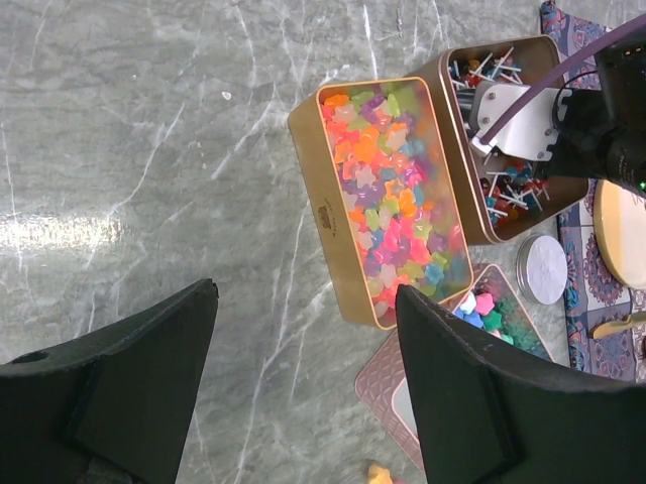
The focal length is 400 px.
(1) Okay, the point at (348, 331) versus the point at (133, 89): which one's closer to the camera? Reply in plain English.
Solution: It's the point at (133, 89).
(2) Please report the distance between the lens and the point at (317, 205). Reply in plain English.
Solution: The point at (317, 205) sits about 32.3 cm away.
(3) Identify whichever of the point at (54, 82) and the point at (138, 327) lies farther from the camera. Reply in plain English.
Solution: The more distant is the point at (54, 82).
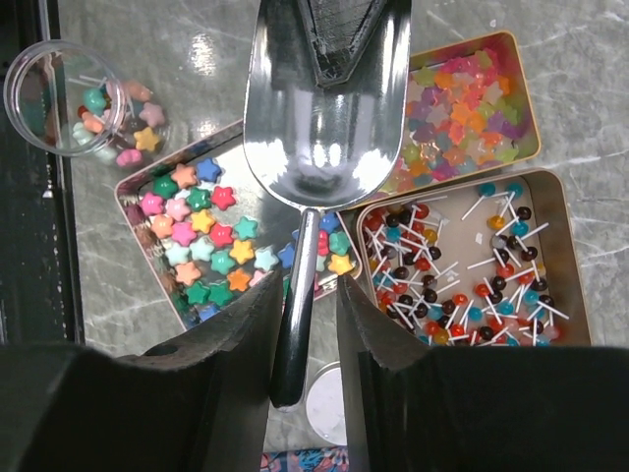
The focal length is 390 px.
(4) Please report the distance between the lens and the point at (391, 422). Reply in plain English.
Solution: The point at (391, 422) sits about 4.8 cm away.
